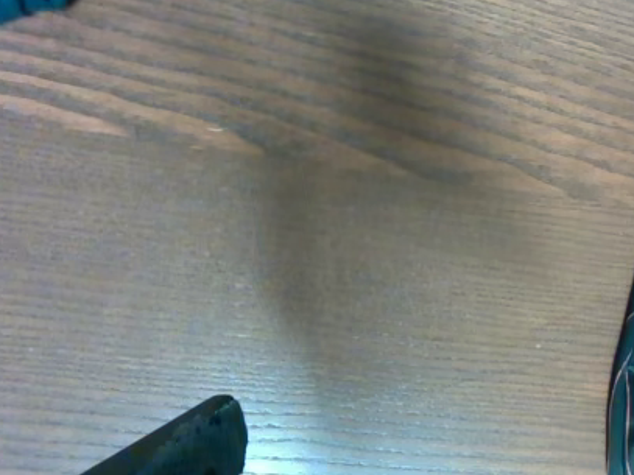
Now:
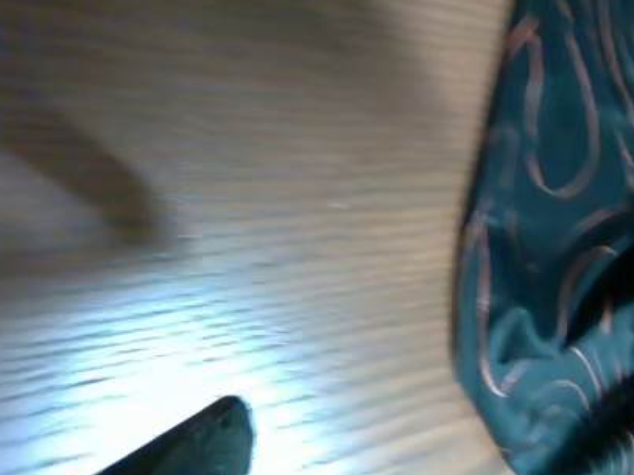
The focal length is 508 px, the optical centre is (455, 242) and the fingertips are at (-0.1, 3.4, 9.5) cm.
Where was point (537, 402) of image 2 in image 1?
out of view
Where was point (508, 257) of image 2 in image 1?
out of view
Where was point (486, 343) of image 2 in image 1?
[631, 455]
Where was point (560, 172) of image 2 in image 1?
out of view
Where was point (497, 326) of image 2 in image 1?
out of view
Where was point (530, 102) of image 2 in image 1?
out of view
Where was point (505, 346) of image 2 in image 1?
out of view
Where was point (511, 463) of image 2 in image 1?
out of view
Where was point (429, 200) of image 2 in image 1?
[592, 351]
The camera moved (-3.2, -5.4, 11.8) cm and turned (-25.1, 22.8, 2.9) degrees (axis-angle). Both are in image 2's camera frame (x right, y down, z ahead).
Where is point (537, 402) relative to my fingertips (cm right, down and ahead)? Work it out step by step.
Same point in image 1: out of view, so can't triangulate
Depth ≈ 21.4 cm
Right of the camera = (x - centre x) × depth / focal length = (537 - 455) × 21.4 / 508 = 3.5 cm
Down from the camera = (y - centre y) × depth / focal length = (402 - 242) × 21.4 / 508 = 6.7 cm
Offset = (right, down, depth) - fingertips = (3.5, 6.7, 21.4) - (-0.1, 3.4, 9.5) = (3.6, 3.3, 11.9) cm
Between the fingers? no
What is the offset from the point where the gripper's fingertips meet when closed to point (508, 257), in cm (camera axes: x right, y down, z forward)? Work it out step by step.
Same point in image 1: out of view, so can't triangulate
Depth ≈ 18.6 cm
Right of the camera = (x - centre x) × depth / focal length = (508 - 455) × 18.6 / 508 = 1.9 cm
Down from the camera = (y - centre y) × depth / focal length = (257 - 242) × 18.6 / 508 = 0.5 cm
Offset = (right, down, depth) - fingertips = (1.9, 0.5, 18.6) - (-0.1, 3.4, 9.5) = (2.0, -2.9, 9.1) cm
Between the fingers? no
